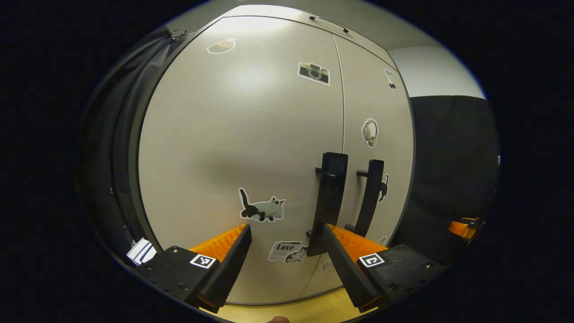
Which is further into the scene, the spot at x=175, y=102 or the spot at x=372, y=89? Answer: spot at x=372, y=89
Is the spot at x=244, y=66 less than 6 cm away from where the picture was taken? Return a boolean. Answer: False
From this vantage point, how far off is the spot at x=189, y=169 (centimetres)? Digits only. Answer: 11.6
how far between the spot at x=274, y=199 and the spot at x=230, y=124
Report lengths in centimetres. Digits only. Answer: 9.7
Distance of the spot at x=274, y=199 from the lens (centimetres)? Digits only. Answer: 14.6
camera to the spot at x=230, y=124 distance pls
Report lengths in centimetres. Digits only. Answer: 12.6
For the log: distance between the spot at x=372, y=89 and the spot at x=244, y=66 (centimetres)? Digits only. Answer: 21.5
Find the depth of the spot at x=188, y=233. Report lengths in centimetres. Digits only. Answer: 11.6
